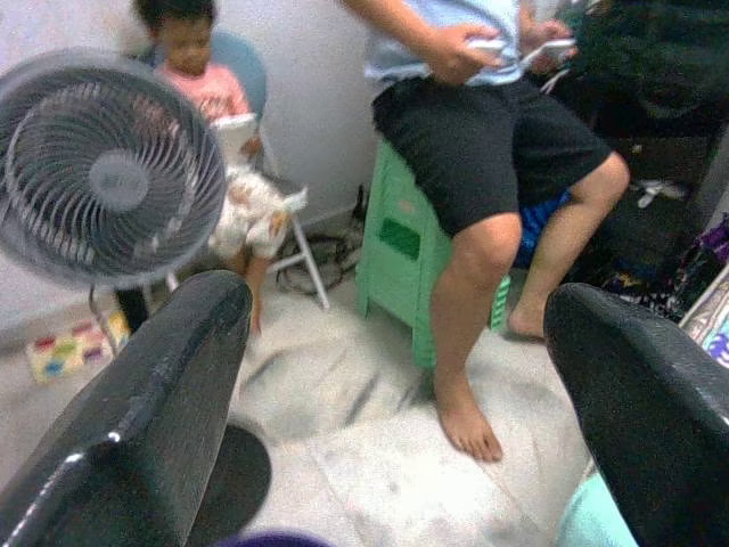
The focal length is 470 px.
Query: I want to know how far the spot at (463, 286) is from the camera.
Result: 91.4 cm
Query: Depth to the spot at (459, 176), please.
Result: 87.3 cm
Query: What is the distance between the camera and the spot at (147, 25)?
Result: 104.3 cm
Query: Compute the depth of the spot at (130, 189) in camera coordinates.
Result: 53.0 cm
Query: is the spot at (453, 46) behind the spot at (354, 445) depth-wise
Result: No
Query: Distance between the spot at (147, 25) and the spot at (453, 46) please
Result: 70.4 cm
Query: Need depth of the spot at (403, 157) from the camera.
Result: 97.9 cm
